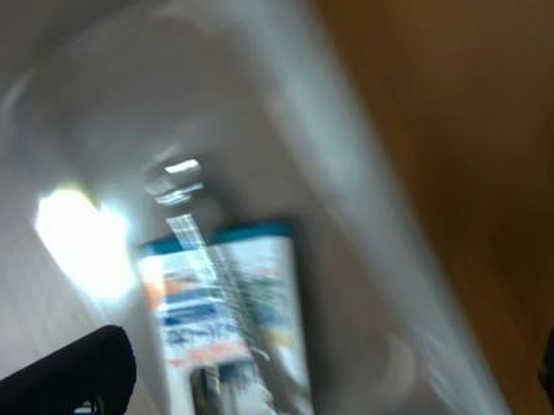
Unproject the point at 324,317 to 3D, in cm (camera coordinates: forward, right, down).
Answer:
(26.8, 3.0, 6.7)

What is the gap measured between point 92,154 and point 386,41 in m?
0.19

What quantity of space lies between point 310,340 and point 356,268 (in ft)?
0.17

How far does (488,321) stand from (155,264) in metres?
0.20

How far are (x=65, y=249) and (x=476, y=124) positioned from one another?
0.26m

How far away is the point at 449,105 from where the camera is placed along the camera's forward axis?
0.26 metres

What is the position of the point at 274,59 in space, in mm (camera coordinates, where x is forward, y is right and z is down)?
(260, -1, -87)

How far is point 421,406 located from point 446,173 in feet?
0.49

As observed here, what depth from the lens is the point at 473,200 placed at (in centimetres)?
25.8

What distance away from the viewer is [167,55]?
263 millimetres

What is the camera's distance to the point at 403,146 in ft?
0.85

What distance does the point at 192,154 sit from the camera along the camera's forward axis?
26.6cm

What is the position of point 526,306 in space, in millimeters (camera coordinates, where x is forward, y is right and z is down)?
(260, 158, 63)

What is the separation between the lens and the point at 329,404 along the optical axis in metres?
0.27

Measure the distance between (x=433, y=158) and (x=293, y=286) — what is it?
0.11 meters

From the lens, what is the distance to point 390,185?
261mm

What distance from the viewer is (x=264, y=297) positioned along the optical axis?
24.1cm

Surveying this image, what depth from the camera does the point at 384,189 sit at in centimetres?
26.1
